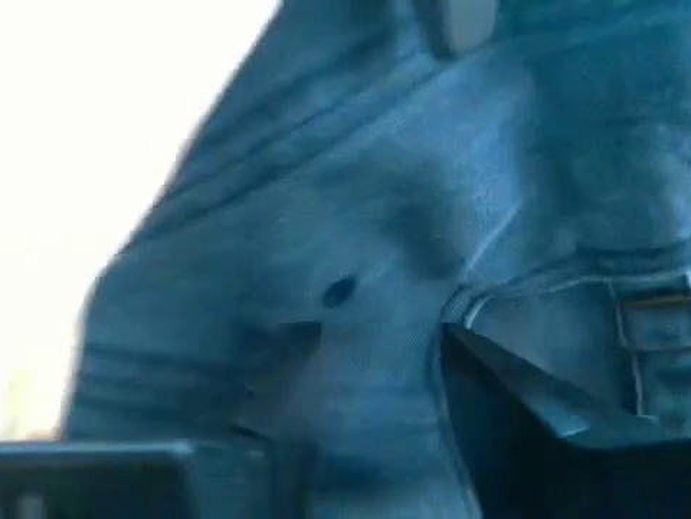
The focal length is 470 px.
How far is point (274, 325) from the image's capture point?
0.12m

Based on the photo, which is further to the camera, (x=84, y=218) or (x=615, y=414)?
(x=84, y=218)

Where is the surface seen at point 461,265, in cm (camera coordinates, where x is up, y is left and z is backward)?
(-0.2, -3.0, -12.1)

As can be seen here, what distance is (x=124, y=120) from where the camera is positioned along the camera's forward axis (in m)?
0.14

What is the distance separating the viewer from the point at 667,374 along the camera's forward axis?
11.7cm

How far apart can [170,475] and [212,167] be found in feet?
0.33

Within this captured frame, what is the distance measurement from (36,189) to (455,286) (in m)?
0.12

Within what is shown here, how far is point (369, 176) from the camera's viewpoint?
12.3 centimetres

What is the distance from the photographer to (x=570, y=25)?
13.2 cm

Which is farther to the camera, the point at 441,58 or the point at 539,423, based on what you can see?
the point at 441,58

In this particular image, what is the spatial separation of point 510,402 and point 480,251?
56 mm

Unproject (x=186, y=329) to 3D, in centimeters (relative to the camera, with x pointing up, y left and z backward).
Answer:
(-1.7, 3.9, -11.5)

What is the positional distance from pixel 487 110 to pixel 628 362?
76 millimetres

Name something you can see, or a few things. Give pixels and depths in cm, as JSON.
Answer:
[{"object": "small brass strap buckle", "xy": [668, 309], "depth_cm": 11.9}]

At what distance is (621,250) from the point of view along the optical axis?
12.3cm

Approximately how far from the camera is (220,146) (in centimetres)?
12.6

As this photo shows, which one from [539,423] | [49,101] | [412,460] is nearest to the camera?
[539,423]

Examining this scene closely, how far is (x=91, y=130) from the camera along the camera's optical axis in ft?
0.46
